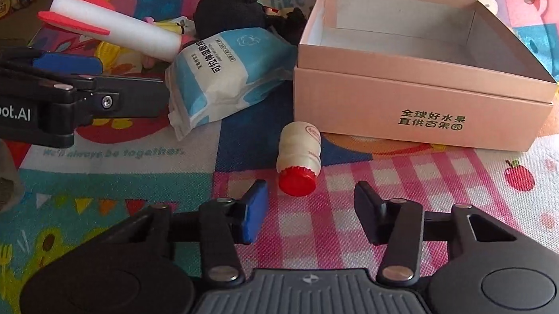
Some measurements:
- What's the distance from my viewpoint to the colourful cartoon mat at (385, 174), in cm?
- 18.7 cm
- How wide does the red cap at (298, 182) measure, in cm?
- 2.1 cm
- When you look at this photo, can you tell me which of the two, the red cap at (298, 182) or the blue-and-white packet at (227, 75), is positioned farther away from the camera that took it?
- the blue-and-white packet
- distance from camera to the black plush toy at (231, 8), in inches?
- 10.3 in
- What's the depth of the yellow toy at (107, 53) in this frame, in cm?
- 27.0 cm
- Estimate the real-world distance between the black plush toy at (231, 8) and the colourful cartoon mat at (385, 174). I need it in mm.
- 204 mm
